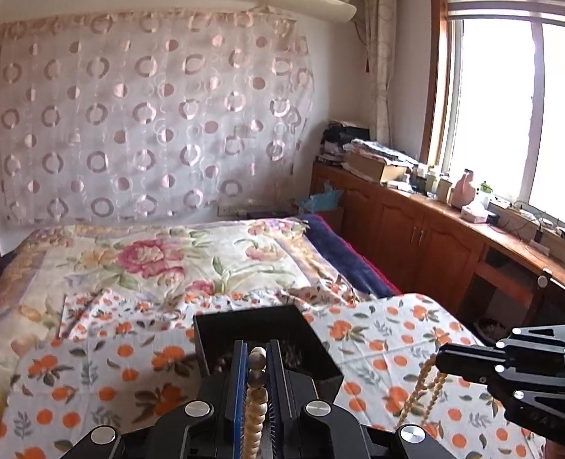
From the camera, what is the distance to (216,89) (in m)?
1.89

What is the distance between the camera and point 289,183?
236.2cm

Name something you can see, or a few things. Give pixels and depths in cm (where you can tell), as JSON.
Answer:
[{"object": "pearl necklace", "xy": [253, 432]}, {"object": "black tray", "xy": [258, 328], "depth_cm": 35.4}, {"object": "orange-print cloth", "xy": [109, 373], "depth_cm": 28.1}]

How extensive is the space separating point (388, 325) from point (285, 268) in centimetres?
71.3

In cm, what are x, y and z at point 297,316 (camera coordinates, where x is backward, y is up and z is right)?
(-35.6, -10.4, 1.8)

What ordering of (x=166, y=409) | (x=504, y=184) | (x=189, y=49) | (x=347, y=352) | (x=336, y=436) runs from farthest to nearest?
(x=189, y=49)
(x=504, y=184)
(x=347, y=352)
(x=166, y=409)
(x=336, y=436)

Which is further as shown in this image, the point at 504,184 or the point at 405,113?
the point at 405,113

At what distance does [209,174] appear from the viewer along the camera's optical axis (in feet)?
6.89

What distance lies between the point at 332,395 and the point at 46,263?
1.10m

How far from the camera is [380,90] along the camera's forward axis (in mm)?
2028

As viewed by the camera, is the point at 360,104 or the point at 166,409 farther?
the point at 360,104

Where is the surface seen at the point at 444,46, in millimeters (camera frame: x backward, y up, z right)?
(-1641, 1327, 1149)

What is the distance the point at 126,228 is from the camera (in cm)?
132.2

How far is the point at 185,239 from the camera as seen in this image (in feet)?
4.12

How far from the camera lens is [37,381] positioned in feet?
0.77

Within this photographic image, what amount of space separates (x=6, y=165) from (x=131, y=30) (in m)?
1.22

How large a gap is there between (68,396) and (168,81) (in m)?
1.97

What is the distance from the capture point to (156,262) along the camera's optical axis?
1.06m
